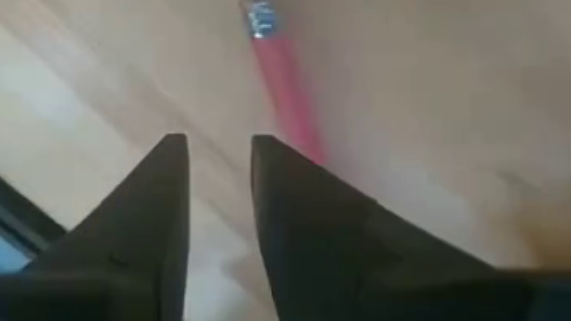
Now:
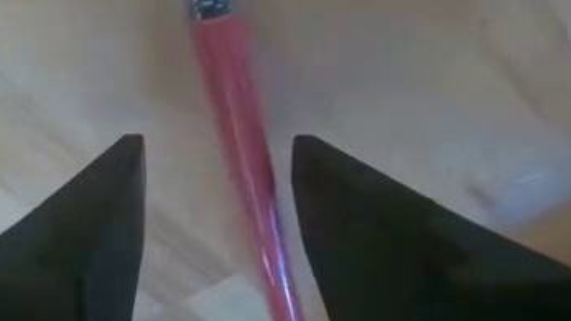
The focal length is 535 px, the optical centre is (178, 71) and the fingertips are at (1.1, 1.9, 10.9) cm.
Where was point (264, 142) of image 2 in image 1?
[316, 121]
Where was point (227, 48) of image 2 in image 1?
[277, 56]
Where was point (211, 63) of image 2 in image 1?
[270, 66]
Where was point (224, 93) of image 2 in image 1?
[281, 86]
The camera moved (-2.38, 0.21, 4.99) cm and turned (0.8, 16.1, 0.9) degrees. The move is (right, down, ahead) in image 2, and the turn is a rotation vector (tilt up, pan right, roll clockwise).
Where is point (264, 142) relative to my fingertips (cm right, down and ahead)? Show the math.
Same point in image 1: (316, 121)
Lens distortion: small
Corrected for the turn = (316, 121) rotated by (-0.8, -16.1, -0.9) degrees = (164, 126)
Disparity in x = 164 − 264 = -100 px
Pixels from centre = 164 − 178 = -14 px
Depth = (focal length × move right − pixels from centre × move ahead) ÷ disparity = (535 × (-2.38) − (-14) × 4.99) ÷ (-100) = (-1273.3 − (-69.86)) ÷ (-100) = -1203.44 ÷ (-100) = 12.0 cm
Right of the camera = (x − centre x) × depth ÷ focal length = (264 − 178) × 12.0 ÷ 535 = 1.9 cm
Down from the camera = (y − centre y) × depth ÷ focal length = (142 − 71) × 12.0 ÷ 535 = 1.6 cm
From the fingertips = (right, down, depth) − fingertips = (1.9, 1.6, 12.0) − (1.1, 1.9, 10.9) = (0.8, -0.3, 1.1) cm
Between the fingers? maybe
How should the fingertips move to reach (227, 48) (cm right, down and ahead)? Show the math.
Same point in image 1: (277, 56)
Lens distortion: small
Corrected for the turn = (277, 56) rotated by (-0.8, -16.1, -0.9) degrees = (125, 63)
Disparity in x = 125 − 227 = -102 px
Pixels from centre = 125 − 178 = -53 px
Depth = (focal length × move right − pixels from centre × move ahead) ÷ disparity = (535 × (-2.38) − (-53) × 4.99) ÷ (-102) = (-1273.3 − (-264.47)) ÷ (-102) = -1008.83 ÷ (-102) = 9.9 cm
Right of the camera = (x − centre x) × depth ÷ focal length = (227 − 178) × 9.9 ÷ 535 = 0.9 cm
Down from the camera = (y − centre y) × depth ÷ focal length = (48 − 71) × 9.9 ÷ 535 = -0.4 cm
From the fingertips = (right, down, depth) − fingertips = (0.9, -0.4, 9.9) − (1.1, 1.9, 10.9) = (-0.2, -2.3, -1.0) cm
Between the fingers? no
